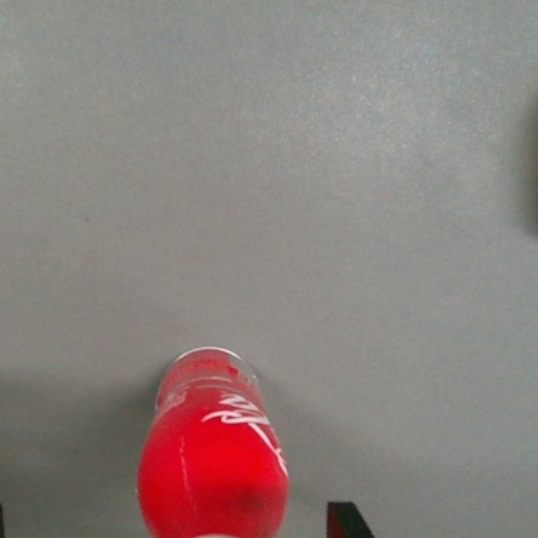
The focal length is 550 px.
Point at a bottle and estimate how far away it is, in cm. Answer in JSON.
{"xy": [214, 481], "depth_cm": 15.5}
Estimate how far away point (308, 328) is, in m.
0.29
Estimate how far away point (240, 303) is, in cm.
28.5
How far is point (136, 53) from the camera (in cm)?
26.3
